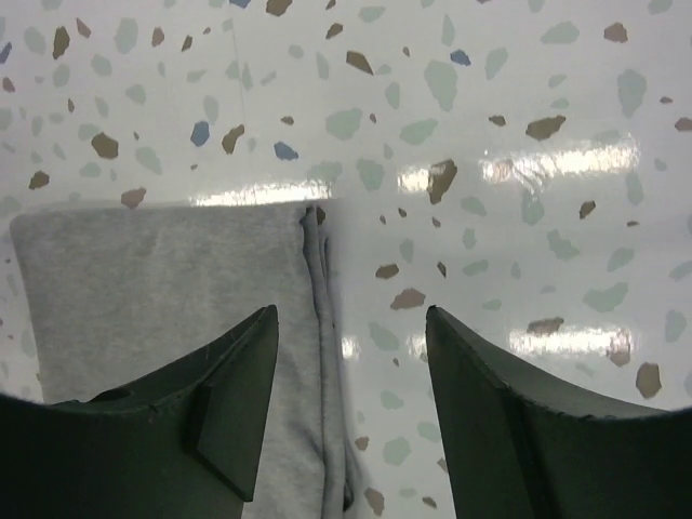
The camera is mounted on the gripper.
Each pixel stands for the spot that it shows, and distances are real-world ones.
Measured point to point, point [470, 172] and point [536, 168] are 1.3 in apart.
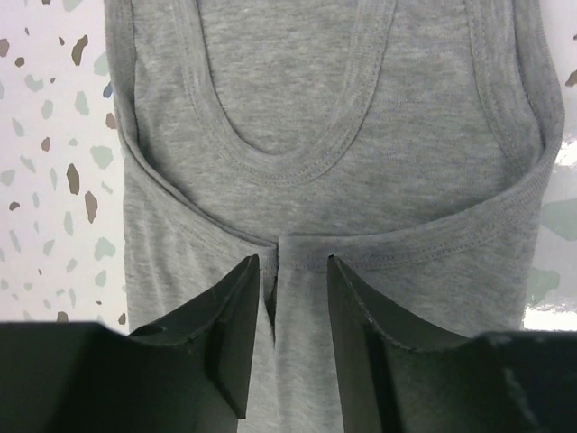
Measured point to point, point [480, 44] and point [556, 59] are 1.0 in apart.
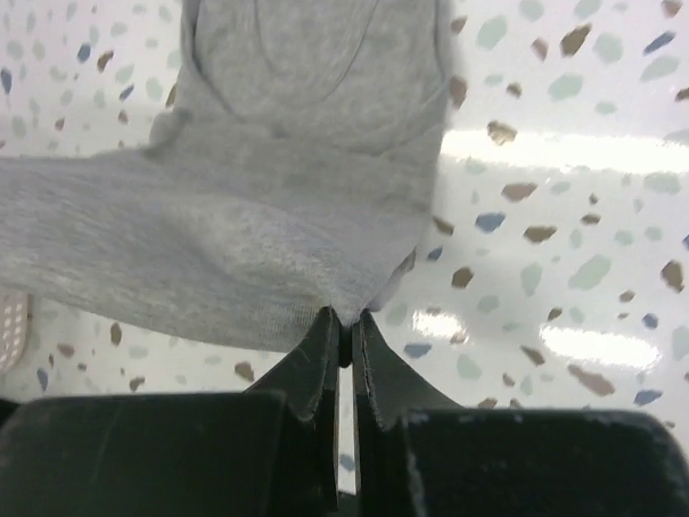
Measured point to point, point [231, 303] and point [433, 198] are 7.2 in apart.
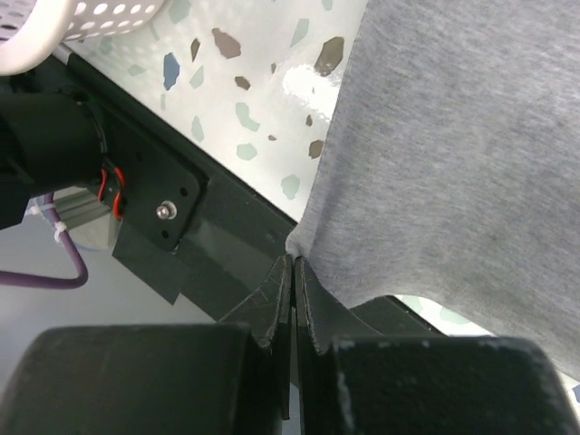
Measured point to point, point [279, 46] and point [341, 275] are 5.0 in apart.
